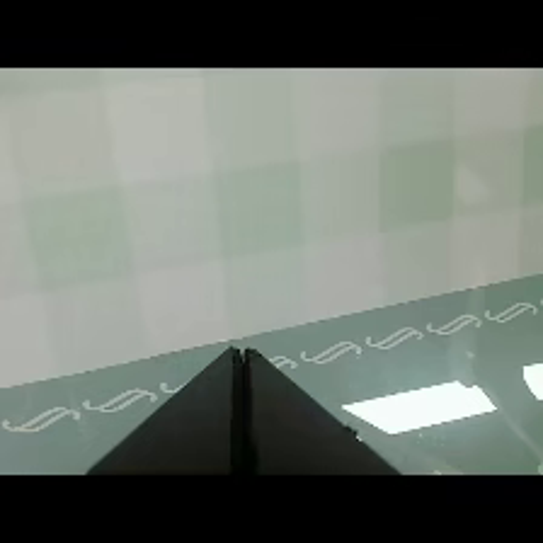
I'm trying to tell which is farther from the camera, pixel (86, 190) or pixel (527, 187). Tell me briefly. Pixel (527, 187).
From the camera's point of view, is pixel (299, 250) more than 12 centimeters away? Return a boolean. True
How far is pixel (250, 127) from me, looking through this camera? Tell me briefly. 24.9 centimeters, roughly.
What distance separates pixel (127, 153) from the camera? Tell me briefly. 23.9 centimeters.
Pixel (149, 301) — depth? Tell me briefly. Roughly 25.9 centimeters from the viewpoint.
